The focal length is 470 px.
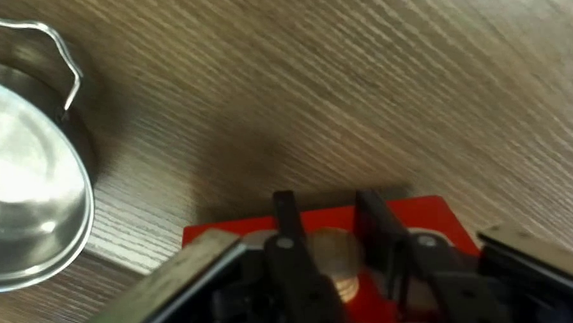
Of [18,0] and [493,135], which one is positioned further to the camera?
[493,135]

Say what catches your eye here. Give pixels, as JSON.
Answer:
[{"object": "round wooden knob", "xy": [335, 255]}]

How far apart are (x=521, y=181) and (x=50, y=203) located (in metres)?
0.222

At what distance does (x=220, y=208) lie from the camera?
222 millimetres

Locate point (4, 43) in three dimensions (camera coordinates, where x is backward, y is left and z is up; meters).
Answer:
(-0.174, 0.108, 0.045)

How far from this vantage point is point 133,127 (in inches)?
7.75

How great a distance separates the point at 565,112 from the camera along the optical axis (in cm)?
21.6

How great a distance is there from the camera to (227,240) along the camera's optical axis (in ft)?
0.420

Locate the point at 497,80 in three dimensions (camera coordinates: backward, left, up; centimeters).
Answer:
(-20.4, -8.8, 3.4)

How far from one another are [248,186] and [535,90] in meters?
0.131

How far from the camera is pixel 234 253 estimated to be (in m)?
0.123

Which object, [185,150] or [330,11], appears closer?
[330,11]

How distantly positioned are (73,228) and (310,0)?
13.6 cm

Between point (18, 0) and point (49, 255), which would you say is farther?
point (49, 255)

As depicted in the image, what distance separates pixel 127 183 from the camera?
0.210m

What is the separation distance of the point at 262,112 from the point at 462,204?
11.0cm

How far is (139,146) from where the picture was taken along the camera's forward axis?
202mm

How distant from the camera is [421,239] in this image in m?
0.131
